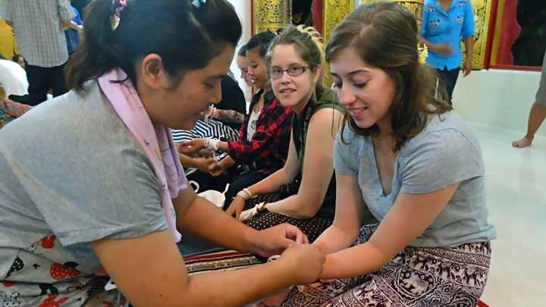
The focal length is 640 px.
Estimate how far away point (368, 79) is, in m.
1.378
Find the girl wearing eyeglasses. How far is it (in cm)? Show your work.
Pixel: (303, 145)
Edge pixels: (291, 223), (308, 27)
Size in the image = √((308 - 291)² + (223 - 27)²) = 197 px
Real size ≈ 60.7 cm
Depth = focal length × real size / size in the image = 640 × 60.7 / 197 = 197.2 cm
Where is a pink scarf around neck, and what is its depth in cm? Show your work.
Pixel: (148, 141)
Edge pixels: (113, 70), (180, 239)
Size in the image = √((180 - 113)² + (239 - 70)²) = 182 px
Real size ≈ 34.9 cm
Depth = focal length × real size / size in the image = 640 × 34.9 / 182 = 122.7 cm
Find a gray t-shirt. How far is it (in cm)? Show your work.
Pixel: (426, 176)
Edge pixels: (337, 139), (485, 204)
Size in the image = √((485 - 337)² + (204 - 139)²) = 162 px
Real size ≈ 36.0 cm
Depth = focal length × real size / size in the image = 640 × 36.0 / 162 = 142.2 cm
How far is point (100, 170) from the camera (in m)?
1.146
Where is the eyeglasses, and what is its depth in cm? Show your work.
Pixel: (290, 70)
Edge pixels: (269, 73), (309, 67)
Size in the image = √((309 - 269)² + (73 - 67)²) = 40 px
Real size ≈ 12.5 cm
Depth = focal length × real size / size in the image = 640 × 12.5 / 40 = 200.0 cm
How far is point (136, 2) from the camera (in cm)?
119.4
